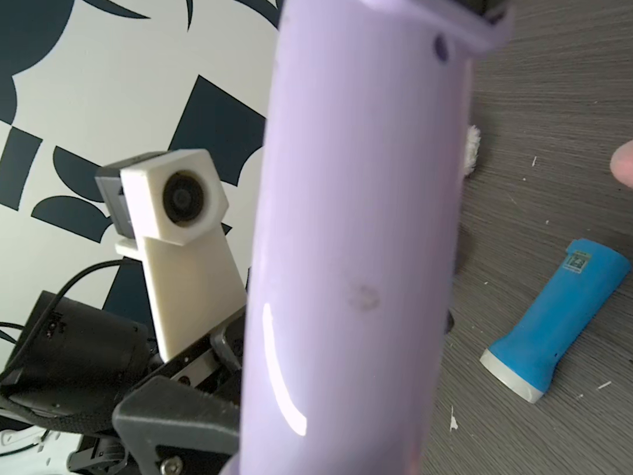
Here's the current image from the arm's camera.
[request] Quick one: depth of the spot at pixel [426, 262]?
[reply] About 0.060 m.
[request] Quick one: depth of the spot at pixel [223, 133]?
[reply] About 0.589 m.
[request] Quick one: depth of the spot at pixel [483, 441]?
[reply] About 0.316 m.
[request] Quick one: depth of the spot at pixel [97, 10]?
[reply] About 0.504 m.
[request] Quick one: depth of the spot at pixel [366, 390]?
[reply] About 0.058 m.
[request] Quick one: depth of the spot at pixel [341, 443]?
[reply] About 0.058 m.
